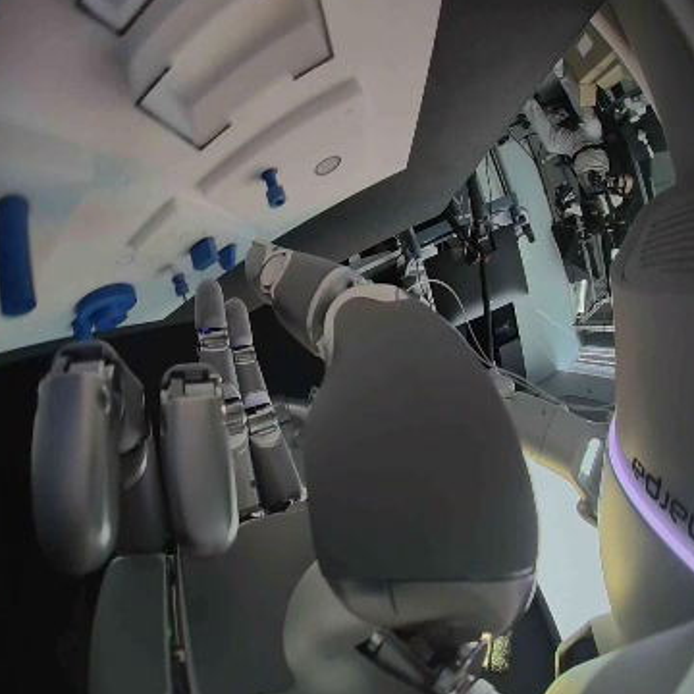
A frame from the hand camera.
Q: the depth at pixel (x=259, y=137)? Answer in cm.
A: 12.8cm.
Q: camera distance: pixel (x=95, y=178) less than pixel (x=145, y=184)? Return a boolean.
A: True
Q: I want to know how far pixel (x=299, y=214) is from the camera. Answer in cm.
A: 26.3cm.
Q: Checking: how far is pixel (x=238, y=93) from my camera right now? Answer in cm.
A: 7.9cm.
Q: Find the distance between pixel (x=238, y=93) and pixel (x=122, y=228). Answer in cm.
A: 11.3cm.
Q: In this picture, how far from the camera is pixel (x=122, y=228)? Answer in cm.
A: 12.1cm.
